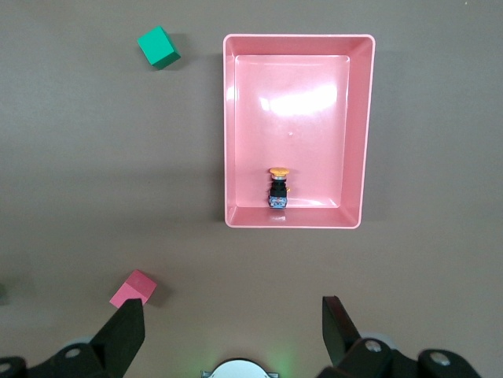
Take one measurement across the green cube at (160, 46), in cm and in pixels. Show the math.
True size ~ 5.3 cm
Opposite edges: (145, 56), (171, 40)
Size in pixels = sqrt((171 - 145)**2 + (56 - 40)**2) = 31 px
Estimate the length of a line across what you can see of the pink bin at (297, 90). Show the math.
True size ~ 32.6 cm
Opposite edges: (299, 35), (299, 227)
Size in pixels = 227 - 35 = 192 px
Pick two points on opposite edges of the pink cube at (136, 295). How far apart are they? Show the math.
True size ~ 6.1 cm
Opposite edges: (122, 285), (145, 302)
Size in pixels = sqrt((145 - 122)**2 + (302 - 285)**2) = 29 px
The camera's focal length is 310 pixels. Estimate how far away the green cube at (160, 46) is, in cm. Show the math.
Distance = focal length * true size / size in pixels = 310 * 5.3 / 31 = 53.0 cm
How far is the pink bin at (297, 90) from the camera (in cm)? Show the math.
Distance = focal length * true size / size in pixels = 310 * 32.6 / 192 = 52.6 cm
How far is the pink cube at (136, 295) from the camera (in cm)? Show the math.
Distance = focal length * true size / size in pixels = 310 * 6.1 / 29 = 65.2 cm
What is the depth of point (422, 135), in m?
0.60
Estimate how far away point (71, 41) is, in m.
0.57
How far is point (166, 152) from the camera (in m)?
0.62
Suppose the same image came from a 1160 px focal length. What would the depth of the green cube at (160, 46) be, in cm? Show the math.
Distance = focal length * true size / size in pixels = 1160 * 5.3 / 31 = 198.3 cm
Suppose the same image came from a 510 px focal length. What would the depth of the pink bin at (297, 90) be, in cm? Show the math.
Distance = focal length * true size / size in pixels = 510 * 32.6 / 192 = 86.6 cm
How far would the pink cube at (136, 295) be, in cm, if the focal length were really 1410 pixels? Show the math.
Distance = focal length * true size / size in pixels = 1410 * 6.1 / 29 = 296.6 cm
